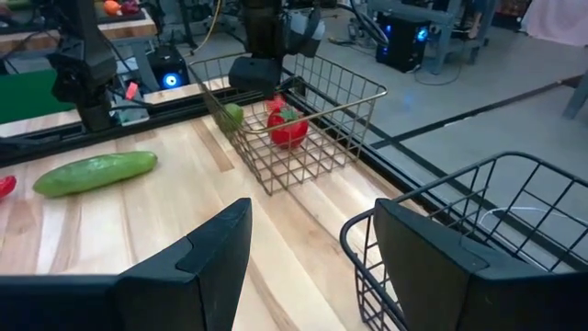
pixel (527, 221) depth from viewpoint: 57 inches.
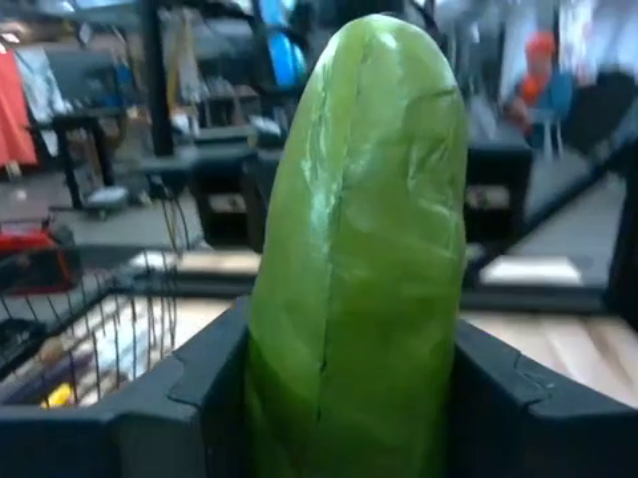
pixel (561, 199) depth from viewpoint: 20 inches.
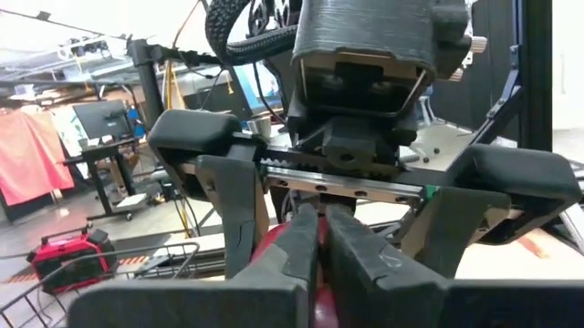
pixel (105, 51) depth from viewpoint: 181 inches.
